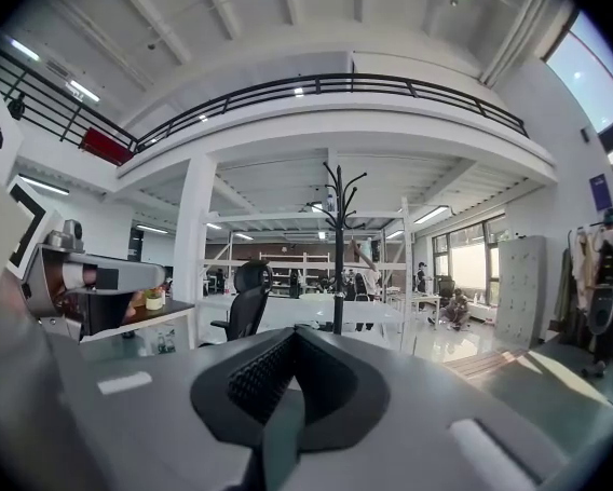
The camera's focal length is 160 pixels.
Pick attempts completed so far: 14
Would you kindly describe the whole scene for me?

This is a wide, fisheye view of a bright indoor workspace with white walls and a high ceiling. An upper level with a dark railing runs across the space, and below it are tables, white frames, a black office chair and a black stand with hooks. Clothes hang on the right, and a few people can be seen in the background.

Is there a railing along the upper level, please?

Yes, a dark railing runs along the upper level.

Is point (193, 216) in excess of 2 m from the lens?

nope

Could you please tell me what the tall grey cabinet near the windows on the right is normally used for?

Storing belongings

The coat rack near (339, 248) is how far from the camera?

0.89 m

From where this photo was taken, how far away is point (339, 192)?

0.92 m

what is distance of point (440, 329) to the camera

2.87 m

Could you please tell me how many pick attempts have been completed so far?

14 pick attempts

